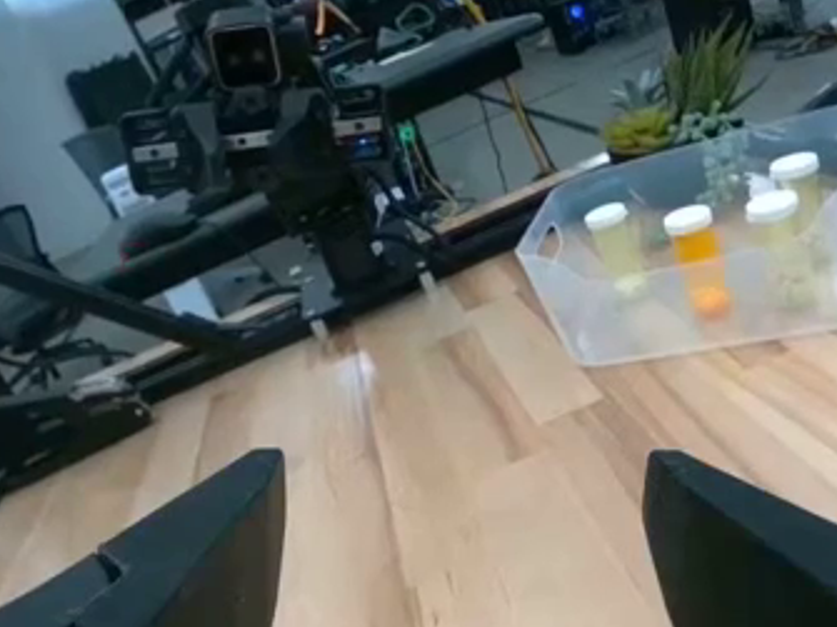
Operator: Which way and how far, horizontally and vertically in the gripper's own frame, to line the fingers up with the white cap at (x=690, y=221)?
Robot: right 15.8 cm / down 4.5 cm
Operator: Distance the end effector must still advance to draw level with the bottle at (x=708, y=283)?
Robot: 32.1 cm
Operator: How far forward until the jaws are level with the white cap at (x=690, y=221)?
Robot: 36.9 cm
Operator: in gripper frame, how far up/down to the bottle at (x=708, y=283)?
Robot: down 6.8 cm
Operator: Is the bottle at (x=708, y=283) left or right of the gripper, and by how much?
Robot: right 15.4 cm
